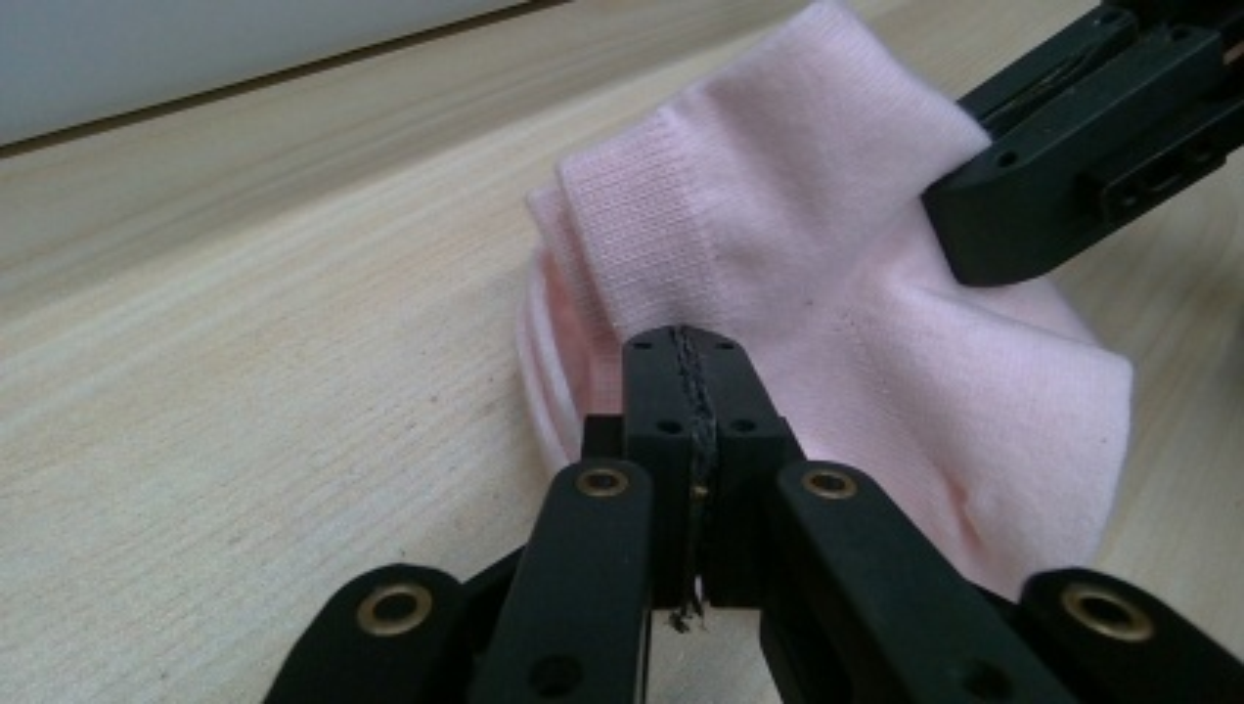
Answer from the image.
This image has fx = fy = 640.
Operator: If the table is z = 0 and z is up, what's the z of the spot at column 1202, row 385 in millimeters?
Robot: It's 0 millimeters up.
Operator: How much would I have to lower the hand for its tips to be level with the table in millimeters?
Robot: The tips are 15 millimeters up.
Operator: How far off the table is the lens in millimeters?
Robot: The camera is at 107 millimeters.
